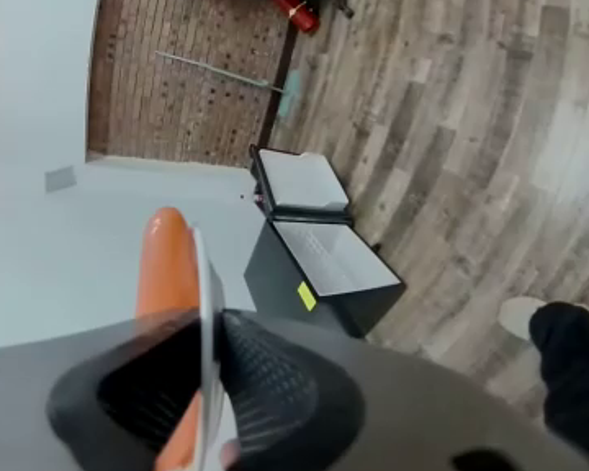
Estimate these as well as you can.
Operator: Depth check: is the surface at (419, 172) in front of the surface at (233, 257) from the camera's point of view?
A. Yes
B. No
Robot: A.
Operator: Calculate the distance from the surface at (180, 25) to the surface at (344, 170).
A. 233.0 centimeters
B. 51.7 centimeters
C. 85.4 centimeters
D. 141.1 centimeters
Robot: D.
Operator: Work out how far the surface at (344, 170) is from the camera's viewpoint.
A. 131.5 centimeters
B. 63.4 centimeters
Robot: A.
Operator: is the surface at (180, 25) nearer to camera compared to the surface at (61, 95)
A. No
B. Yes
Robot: A.
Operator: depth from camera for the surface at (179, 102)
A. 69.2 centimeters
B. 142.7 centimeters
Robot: B.
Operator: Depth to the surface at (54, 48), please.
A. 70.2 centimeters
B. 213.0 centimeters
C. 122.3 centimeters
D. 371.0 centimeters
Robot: A.
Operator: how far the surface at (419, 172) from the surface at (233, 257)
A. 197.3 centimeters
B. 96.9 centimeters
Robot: B.
